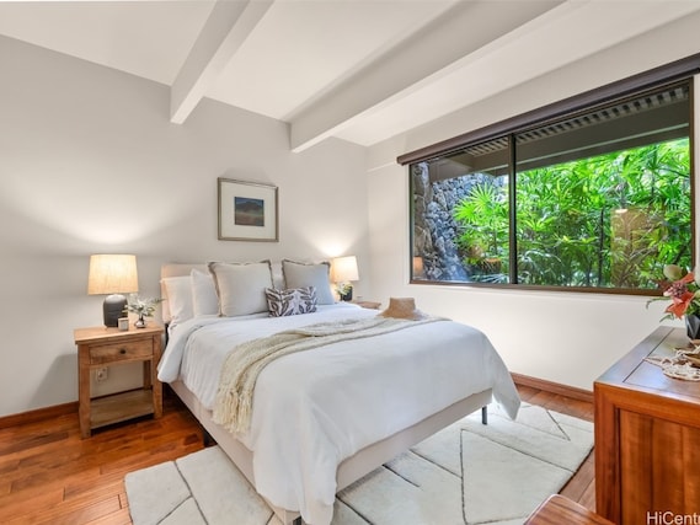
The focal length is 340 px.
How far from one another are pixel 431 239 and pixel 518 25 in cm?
249

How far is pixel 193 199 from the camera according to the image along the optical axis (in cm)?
326

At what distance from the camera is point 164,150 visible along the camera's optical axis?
310 cm

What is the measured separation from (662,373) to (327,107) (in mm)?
3223

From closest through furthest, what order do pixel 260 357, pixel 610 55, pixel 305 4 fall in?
1. pixel 260 357
2. pixel 305 4
3. pixel 610 55

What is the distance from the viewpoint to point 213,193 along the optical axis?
11.1ft

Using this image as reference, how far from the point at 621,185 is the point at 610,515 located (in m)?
2.58

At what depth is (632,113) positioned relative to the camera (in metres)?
2.60

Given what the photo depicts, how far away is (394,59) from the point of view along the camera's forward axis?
2.64 m

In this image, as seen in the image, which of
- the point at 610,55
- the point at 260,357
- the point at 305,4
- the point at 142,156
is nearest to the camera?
the point at 260,357

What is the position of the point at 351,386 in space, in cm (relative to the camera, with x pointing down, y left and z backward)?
(55, -1, -149)

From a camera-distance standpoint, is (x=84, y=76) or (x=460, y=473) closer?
(x=460, y=473)

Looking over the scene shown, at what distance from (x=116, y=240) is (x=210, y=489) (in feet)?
7.09

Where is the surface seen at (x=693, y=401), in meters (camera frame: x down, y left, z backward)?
(0.38, -0.93, -0.89)

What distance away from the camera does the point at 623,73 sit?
2485 mm

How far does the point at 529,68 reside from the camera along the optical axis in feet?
9.15

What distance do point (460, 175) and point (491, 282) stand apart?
1.27 metres

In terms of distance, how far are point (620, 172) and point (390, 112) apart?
2203 mm

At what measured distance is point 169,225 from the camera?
312 centimetres

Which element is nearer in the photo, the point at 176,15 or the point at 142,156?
the point at 176,15

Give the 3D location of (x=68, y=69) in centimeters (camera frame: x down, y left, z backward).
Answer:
(-152, 222, -267)

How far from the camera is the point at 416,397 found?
1.75 m

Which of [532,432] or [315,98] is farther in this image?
[315,98]
